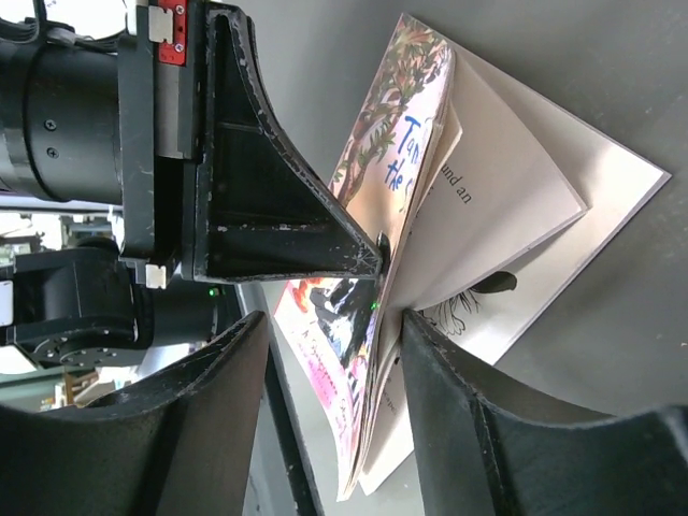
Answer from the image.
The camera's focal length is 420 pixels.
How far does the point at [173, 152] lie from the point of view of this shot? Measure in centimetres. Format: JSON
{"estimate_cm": 13.7}
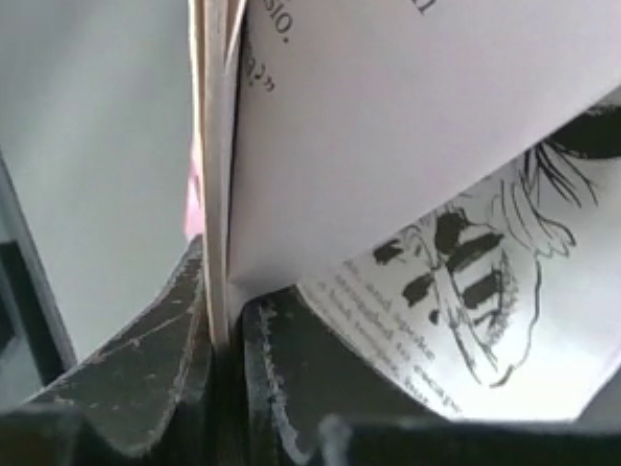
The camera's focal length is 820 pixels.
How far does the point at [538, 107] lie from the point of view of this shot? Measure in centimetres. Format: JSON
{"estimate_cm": 14.0}
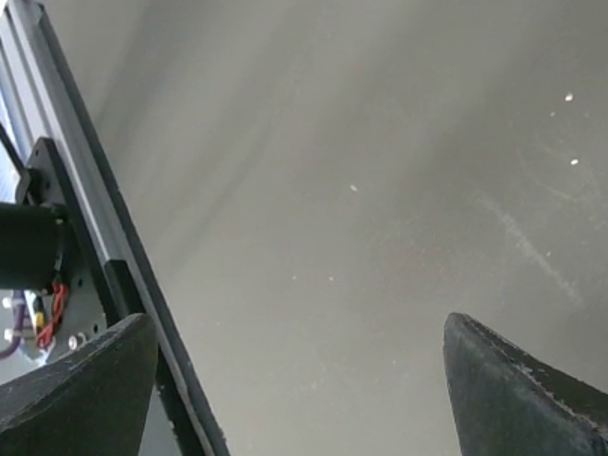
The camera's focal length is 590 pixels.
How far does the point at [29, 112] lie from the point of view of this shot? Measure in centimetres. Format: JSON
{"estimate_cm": 52.7}
